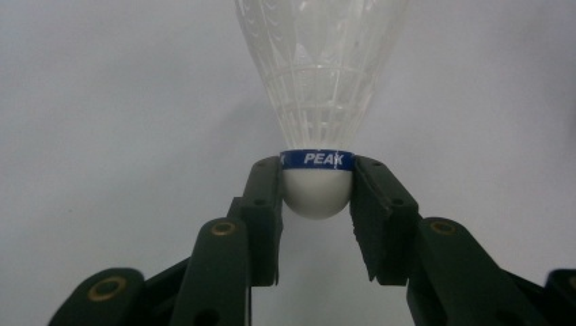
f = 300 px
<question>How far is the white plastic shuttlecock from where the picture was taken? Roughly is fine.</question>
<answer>3in</answer>
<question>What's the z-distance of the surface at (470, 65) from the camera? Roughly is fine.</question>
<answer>9in</answer>
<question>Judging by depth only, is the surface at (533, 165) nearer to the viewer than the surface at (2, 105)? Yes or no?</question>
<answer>no</answer>
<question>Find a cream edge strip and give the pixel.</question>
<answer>There isn't a cream edge strip in this view.</answer>
